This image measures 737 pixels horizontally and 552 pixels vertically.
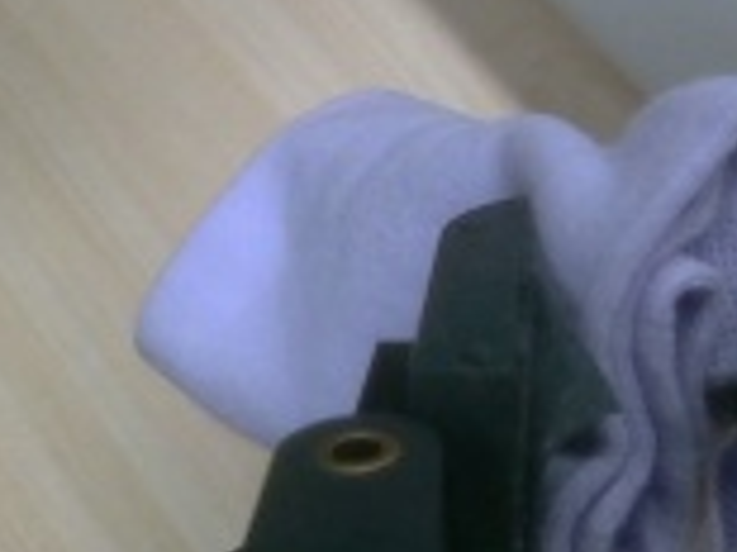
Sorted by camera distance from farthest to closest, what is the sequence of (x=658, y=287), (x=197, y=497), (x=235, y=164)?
(x=235, y=164)
(x=197, y=497)
(x=658, y=287)

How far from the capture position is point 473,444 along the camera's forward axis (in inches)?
2.92

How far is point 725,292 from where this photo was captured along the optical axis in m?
0.088

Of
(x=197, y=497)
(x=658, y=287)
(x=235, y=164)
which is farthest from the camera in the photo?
(x=235, y=164)

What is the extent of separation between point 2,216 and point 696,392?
0.747 feet

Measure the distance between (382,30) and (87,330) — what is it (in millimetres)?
111

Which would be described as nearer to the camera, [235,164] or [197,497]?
[197,497]

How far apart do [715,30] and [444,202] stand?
125 millimetres

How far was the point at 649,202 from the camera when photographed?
0.088 meters

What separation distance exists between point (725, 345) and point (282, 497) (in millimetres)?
44

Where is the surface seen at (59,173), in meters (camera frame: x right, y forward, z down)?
(-0.078, 0.283, -0.027)

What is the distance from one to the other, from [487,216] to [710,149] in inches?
0.87

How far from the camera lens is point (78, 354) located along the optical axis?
0.262 metres

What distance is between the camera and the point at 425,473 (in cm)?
6.8

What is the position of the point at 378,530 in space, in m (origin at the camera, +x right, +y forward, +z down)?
(0.001, 0.063, 0.015)

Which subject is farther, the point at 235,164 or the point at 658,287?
the point at 235,164

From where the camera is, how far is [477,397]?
0.240ft

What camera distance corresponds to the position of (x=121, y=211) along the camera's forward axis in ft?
0.906

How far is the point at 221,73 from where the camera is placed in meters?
0.290

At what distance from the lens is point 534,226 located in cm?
9.6

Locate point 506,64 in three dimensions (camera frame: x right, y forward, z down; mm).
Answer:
(38, 281, -58)

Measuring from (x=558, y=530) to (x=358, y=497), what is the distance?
0.026 m
